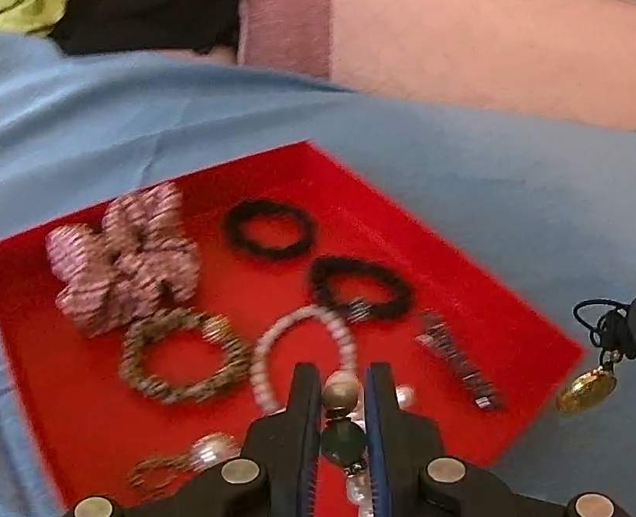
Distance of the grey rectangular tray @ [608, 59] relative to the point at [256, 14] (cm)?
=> not in view
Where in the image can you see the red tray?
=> [410, 231]
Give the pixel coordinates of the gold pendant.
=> [585, 391]
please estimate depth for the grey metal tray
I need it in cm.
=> grey metal tray not visible
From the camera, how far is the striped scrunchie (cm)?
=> 23.2
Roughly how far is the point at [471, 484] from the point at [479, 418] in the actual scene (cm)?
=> 16.4
